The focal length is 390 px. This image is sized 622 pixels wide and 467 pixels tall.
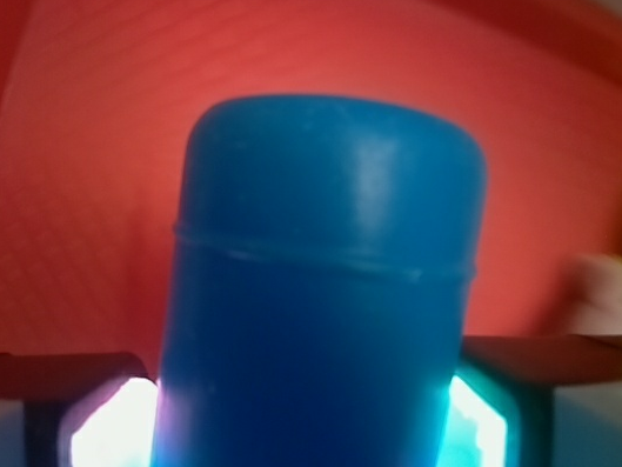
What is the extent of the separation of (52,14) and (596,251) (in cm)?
25.4

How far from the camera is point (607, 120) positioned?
0.607ft

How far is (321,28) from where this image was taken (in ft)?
0.502

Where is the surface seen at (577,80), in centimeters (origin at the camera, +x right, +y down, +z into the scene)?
(12.4, -7.1, 18.1)

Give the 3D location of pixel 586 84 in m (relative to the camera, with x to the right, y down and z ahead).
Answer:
(0.129, -0.070, 0.182)

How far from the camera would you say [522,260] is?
180 mm

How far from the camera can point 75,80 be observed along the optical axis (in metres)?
0.134

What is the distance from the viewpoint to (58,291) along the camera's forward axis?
5.37 inches

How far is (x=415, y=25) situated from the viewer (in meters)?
0.161

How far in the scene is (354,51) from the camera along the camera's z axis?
15.6 cm

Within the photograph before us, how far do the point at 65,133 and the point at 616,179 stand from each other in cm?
24.4

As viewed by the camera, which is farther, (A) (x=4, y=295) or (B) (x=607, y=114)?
(B) (x=607, y=114)

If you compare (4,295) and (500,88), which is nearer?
(4,295)

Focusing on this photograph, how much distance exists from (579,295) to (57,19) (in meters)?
0.237

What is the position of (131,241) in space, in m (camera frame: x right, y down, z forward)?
(-0.068, 0.003, 0.141)

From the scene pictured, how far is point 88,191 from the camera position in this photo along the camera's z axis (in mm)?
137

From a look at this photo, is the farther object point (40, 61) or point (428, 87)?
point (428, 87)

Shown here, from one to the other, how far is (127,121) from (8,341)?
0.318ft

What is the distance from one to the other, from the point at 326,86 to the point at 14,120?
0.120m

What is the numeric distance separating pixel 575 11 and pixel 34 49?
22.4cm

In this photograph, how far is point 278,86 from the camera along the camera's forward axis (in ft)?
0.494
